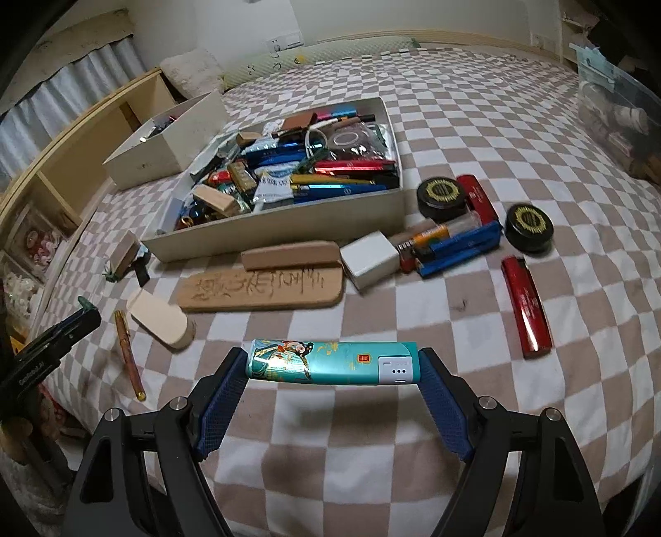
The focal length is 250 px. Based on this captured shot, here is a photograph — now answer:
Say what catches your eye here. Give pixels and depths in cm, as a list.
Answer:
- carved wooden board (264,291): 20.8 cm
- white cube (372,264): 18.6 cm
- teal patterned lighter (332,362): 10.3 cm
- brown pen (130,355): 20.1 cm
- shallow cream box (288,231): 22.3 cm

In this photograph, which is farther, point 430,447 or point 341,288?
point 341,288

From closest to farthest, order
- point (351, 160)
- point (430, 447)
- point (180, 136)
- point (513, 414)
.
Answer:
1. point (513, 414)
2. point (430, 447)
3. point (351, 160)
4. point (180, 136)

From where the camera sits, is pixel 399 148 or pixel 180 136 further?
pixel 180 136

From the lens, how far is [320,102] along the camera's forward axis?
0.47m

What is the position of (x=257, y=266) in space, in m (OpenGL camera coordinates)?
(-0.067, 0.016, -0.219)

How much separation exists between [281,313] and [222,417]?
126 mm

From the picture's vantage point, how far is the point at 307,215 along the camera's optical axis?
0.20 metres

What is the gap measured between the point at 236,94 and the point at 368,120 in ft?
2.65

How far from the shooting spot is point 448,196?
205mm

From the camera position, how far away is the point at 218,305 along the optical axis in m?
0.21

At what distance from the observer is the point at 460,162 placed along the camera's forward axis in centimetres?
25.1

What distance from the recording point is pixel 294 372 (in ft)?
0.33

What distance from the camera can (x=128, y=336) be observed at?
0.22m

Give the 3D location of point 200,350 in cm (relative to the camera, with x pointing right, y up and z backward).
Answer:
(-11.4, -5.7, -19.4)

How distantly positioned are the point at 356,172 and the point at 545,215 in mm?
189

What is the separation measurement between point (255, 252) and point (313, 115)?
0.781ft

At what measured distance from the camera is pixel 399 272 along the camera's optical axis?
19.7 centimetres
